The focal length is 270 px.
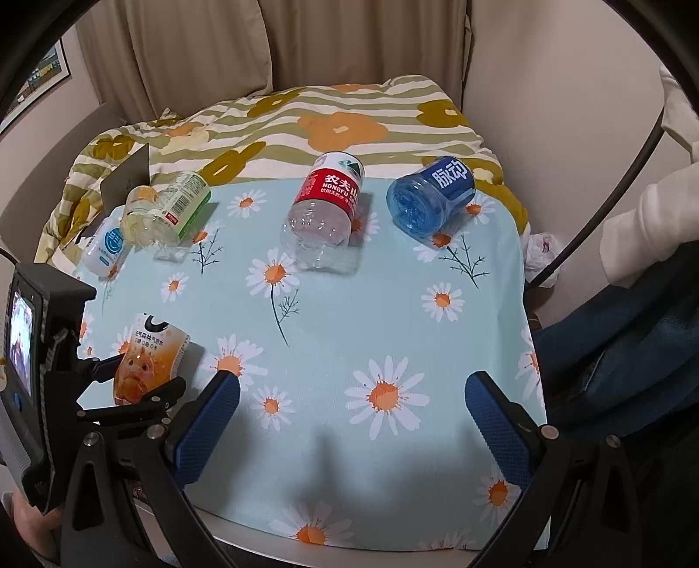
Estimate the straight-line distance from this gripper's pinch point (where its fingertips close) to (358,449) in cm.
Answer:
9.3

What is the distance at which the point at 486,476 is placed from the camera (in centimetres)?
15.7

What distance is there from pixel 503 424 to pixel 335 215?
0.202 metres

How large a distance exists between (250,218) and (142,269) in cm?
17.1

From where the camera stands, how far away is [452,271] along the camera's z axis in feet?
0.831

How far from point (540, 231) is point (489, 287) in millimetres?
606

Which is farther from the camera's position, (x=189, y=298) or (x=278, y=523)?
(x=189, y=298)

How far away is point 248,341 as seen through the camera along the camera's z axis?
0.747ft

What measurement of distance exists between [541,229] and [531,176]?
0.591 feet

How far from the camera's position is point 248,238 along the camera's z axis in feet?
0.952

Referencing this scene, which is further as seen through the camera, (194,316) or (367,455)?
(194,316)

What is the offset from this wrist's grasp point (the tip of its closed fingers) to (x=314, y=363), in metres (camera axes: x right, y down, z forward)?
(-0.030, 0.018, 0.087)

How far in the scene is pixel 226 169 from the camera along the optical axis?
0.676 meters

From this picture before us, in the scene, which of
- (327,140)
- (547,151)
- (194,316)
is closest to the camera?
(194,316)

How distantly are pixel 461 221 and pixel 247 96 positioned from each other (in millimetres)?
1428

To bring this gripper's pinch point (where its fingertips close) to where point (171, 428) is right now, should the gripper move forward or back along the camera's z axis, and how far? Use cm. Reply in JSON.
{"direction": "back", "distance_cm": 6.4}

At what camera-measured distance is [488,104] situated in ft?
2.595

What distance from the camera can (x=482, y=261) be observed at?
258 mm

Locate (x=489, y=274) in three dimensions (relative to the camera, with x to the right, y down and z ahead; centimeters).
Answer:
(14.3, -2.4, 24.9)

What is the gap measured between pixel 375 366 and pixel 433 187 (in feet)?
0.554

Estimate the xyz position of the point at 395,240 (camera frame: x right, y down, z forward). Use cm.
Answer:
(4.8, -6.0, 27.6)

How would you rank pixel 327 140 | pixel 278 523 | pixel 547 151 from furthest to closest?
pixel 327 140 > pixel 547 151 > pixel 278 523

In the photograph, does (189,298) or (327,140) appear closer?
(189,298)

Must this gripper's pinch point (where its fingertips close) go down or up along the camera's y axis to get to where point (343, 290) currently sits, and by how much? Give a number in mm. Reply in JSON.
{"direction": "up", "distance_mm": 43}

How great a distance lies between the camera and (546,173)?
0.555 metres

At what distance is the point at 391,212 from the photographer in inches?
10.81

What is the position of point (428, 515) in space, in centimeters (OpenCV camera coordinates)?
(5.9, 16.5, 14.6)
